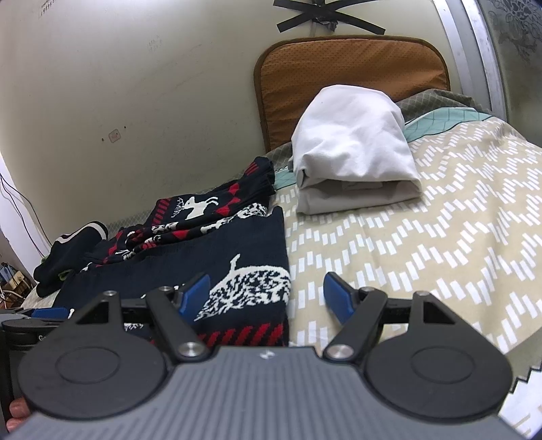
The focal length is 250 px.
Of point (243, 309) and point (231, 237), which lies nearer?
point (243, 309)

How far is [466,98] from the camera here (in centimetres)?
30.7

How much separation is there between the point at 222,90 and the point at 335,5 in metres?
0.269

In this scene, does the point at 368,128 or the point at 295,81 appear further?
the point at 295,81

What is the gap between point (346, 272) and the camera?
16.6 cm

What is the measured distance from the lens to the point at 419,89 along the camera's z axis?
35.7 cm

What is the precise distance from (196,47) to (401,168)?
394 mm

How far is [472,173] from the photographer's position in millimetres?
172

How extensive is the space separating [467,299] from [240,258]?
161mm

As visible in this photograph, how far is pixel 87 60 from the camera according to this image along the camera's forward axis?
0.354 meters

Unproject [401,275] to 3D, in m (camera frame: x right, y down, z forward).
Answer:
(0.086, 0.036, 0.142)

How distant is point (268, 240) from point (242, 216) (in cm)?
6.5

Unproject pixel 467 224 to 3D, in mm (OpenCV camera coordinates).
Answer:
(145, 4, 139)

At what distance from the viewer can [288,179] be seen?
1.052ft

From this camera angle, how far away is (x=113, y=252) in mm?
327

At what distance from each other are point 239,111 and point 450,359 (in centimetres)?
45.1

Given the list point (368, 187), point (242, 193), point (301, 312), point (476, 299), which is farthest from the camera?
point (242, 193)

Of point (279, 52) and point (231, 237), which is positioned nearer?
point (231, 237)

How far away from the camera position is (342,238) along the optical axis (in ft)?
0.648

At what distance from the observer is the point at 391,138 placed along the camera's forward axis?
210mm

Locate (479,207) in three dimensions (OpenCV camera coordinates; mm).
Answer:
(162, -9, 142)

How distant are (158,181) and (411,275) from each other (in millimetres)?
482

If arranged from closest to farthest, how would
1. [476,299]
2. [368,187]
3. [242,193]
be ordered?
[476,299], [368,187], [242,193]
